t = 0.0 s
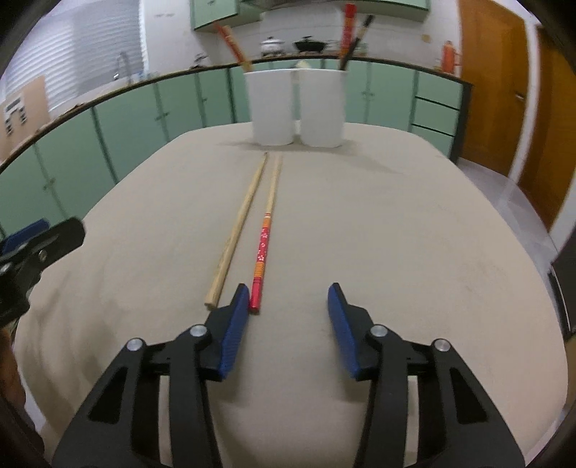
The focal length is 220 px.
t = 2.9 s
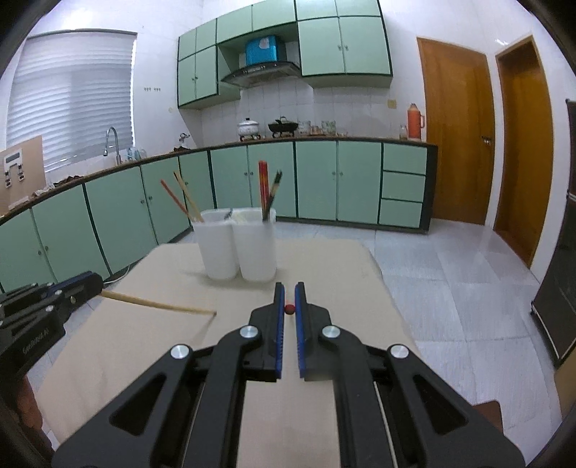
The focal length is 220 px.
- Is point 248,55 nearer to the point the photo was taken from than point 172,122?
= Yep.
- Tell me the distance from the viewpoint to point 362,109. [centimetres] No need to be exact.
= 188
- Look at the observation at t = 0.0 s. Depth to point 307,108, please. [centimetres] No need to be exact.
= 28
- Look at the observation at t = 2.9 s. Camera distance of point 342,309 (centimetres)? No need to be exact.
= 33
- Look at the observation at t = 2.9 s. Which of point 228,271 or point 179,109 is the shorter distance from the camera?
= point 228,271
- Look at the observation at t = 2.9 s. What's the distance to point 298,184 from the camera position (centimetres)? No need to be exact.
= 191
